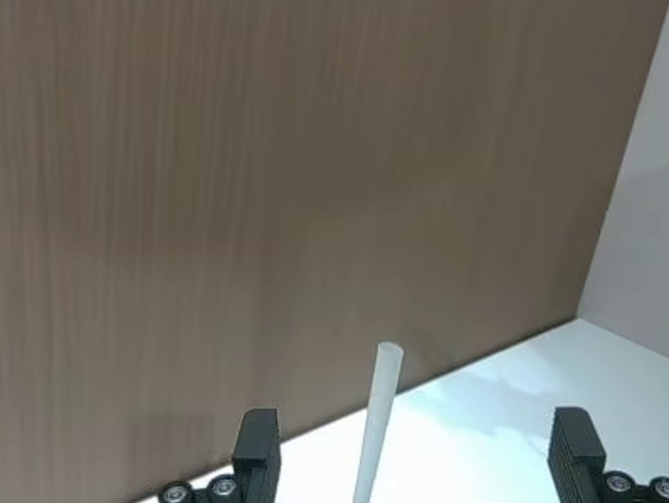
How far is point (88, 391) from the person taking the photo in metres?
0.38

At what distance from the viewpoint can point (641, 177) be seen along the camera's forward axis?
0.77 metres

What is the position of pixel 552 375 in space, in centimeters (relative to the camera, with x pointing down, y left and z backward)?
(13.6, -23.9, -70.1)

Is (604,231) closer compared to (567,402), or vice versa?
(567,402)

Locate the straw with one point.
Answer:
(368, 458)

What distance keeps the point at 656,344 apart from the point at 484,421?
0.34 metres

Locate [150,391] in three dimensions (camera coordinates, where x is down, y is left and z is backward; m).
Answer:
(0.086, 0.112, -0.411)

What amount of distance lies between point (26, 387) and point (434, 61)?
0.34 m

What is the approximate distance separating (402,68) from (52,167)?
0.25 meters

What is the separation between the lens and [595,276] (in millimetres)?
835

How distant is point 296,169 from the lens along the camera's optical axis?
43.2 cm

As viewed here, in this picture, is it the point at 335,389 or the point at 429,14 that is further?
the point at 335,389

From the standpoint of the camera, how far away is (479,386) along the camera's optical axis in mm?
653

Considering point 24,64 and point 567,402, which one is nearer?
point 24,64

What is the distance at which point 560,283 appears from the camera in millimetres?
792

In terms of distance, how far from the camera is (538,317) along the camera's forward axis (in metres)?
0.78

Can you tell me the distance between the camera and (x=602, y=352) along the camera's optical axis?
779 mm

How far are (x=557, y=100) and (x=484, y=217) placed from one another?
13.6cm
